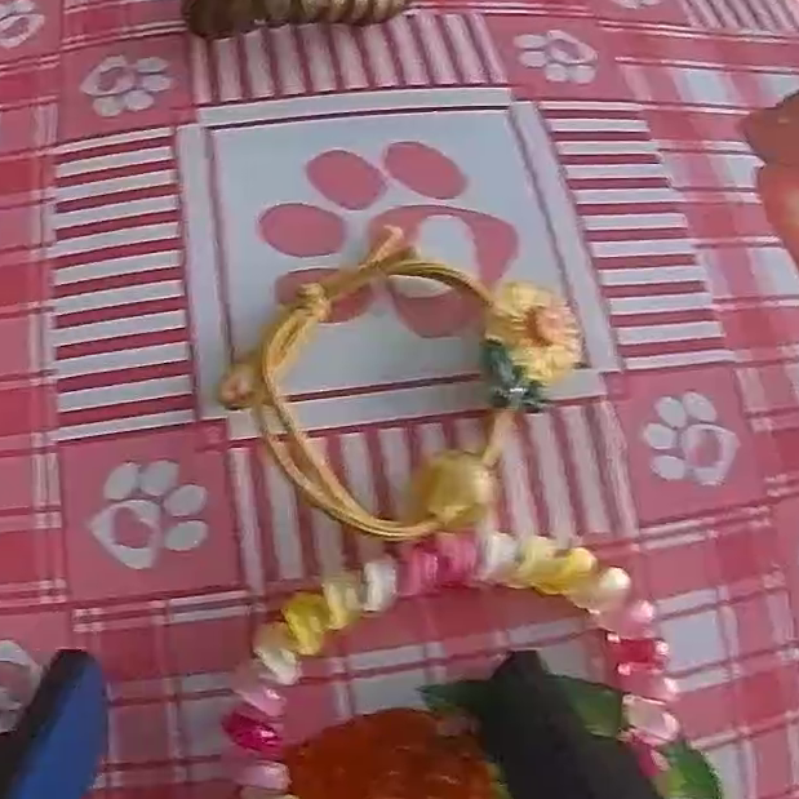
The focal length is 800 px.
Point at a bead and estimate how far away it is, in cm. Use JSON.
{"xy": [456, 489], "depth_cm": 12.3}
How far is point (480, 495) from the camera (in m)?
0.123
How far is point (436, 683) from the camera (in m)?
0.124
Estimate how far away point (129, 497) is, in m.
0.132
